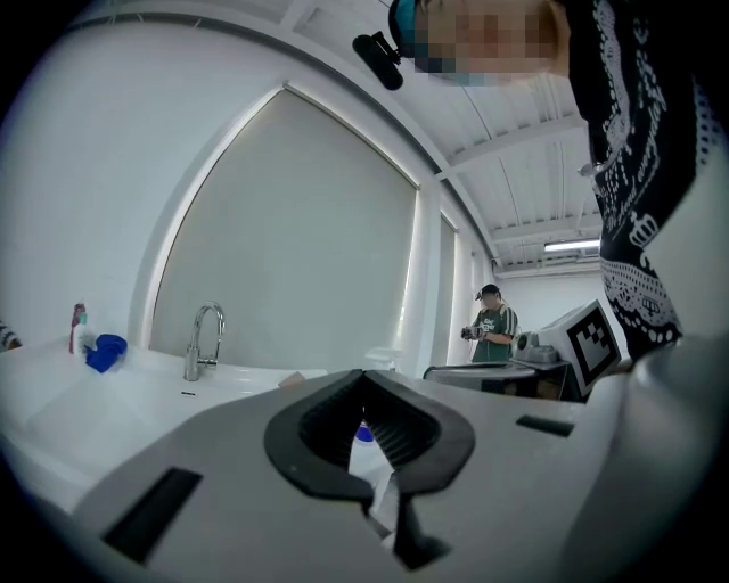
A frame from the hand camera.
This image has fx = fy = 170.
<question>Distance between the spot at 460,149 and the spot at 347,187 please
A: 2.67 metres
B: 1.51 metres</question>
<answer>B</answer>
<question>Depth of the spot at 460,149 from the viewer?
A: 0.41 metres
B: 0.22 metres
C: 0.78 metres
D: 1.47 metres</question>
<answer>D</answer>
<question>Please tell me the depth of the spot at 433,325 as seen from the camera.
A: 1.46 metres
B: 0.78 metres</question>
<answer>A</answer>
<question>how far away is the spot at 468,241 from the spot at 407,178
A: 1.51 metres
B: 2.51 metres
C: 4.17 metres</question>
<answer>A</answer>
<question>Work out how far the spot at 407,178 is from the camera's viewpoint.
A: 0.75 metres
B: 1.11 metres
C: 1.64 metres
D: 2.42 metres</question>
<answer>C</answer>
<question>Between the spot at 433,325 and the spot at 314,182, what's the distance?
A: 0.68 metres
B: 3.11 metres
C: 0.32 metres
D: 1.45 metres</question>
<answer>D</answer>
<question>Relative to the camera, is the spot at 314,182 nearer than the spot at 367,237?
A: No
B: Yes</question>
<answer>B</answer>
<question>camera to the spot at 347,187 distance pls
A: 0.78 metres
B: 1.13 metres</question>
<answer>B</answer>
